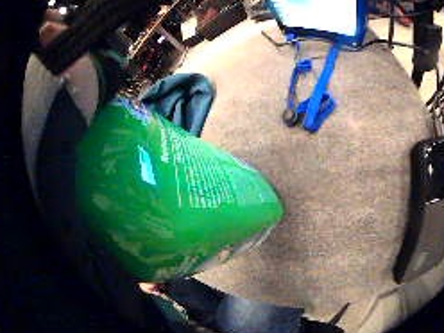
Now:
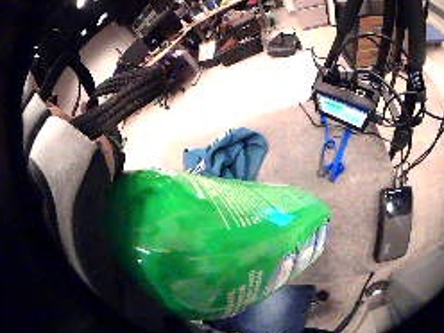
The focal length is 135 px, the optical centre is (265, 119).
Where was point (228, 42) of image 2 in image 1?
[208, 13]
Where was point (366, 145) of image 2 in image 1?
[369, 67]
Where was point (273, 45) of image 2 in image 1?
[256, 9]
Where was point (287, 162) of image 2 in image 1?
[239, 108]
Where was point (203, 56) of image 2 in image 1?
[186, 35]
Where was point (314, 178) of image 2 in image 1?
[279, 128]
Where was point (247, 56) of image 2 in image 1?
[231, 25]
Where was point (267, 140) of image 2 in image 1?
[213, 83]
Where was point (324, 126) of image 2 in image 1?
[293, 44]
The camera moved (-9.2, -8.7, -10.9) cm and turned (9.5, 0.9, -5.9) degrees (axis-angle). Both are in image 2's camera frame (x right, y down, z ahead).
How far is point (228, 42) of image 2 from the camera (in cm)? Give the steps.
Same point in image 1: (208, 13)
Lens distortion: too large to triangulate
Estimated depth ≈ 144.1 cm
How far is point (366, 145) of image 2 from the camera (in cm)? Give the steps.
Same point in image 1: (369, 67)
Lens distortion: too large to triangulate
Estimated depth ≈ 25.2 cm
